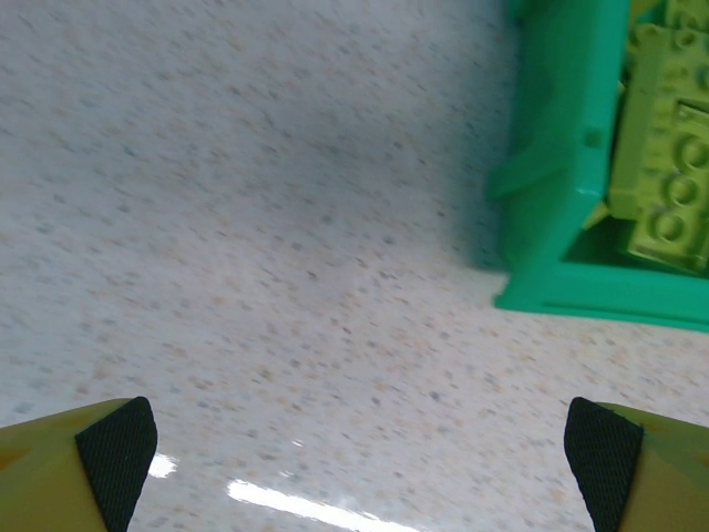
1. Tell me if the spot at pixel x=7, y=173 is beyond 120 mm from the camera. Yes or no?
Yes.
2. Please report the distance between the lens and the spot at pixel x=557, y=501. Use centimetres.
20.4 cm.
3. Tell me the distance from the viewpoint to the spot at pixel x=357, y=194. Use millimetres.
203 mm.
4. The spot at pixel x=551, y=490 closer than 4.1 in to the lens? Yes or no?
No.
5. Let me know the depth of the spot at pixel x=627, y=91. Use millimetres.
161 mm.
